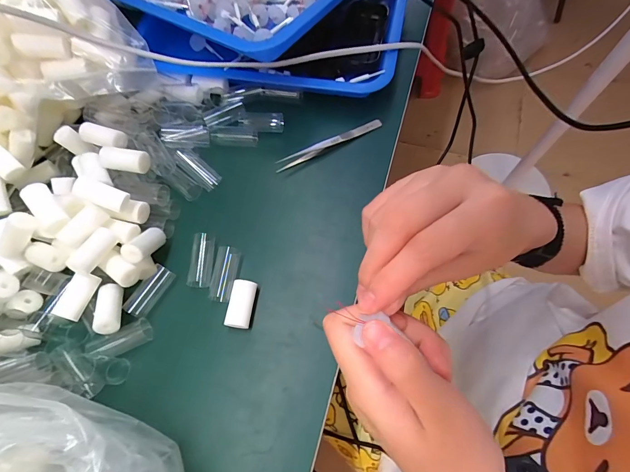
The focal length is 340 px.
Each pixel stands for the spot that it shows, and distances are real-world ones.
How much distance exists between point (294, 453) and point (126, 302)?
192mm

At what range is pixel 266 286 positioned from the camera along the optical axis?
323 mm

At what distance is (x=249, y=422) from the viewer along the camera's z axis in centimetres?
27.6

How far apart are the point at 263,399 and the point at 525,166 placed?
3.619ft

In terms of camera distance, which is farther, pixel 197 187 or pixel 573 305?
pixel 573 305

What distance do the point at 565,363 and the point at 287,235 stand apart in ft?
0.911

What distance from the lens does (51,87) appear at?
0.326 m

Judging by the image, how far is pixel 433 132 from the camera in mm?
1368

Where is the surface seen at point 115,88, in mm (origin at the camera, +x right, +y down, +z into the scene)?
(-196, -145, 335)

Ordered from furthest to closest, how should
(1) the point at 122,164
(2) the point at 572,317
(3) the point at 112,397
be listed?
(2) the point at 572,317, (1) the point at 122,164, (3) the point at 112,397

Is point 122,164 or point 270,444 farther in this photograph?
point 122,164

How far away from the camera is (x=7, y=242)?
28.8 centimetres

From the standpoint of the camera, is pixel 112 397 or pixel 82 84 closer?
pixel 112 397

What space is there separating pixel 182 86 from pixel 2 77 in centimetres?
15.8

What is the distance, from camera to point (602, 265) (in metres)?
0.316

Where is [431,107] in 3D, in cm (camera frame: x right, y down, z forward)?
(49.1, -54.0, 143.0)

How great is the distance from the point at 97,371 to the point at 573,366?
0.410 metres

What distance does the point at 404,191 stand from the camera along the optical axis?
0.188 meters

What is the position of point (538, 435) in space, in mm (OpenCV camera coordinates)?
(188, 168, 286)

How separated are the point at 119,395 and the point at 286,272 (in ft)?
0.574

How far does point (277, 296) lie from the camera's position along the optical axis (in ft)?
1.046

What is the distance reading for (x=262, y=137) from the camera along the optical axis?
0.390 m

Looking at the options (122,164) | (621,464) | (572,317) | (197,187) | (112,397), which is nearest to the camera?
(621,464)
